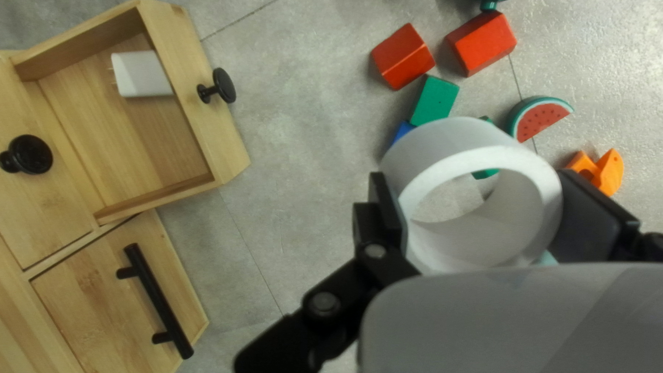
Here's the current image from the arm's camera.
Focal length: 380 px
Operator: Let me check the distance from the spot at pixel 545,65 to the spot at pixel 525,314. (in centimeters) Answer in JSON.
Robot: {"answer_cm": 30.7}
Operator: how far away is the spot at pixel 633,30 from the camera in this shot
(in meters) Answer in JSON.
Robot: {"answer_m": 0.296}
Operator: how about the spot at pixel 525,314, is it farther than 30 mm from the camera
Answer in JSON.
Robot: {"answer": true}
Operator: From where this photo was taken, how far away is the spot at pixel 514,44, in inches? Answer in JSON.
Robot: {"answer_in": 11.3}
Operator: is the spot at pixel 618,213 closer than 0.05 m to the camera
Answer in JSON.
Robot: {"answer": false}
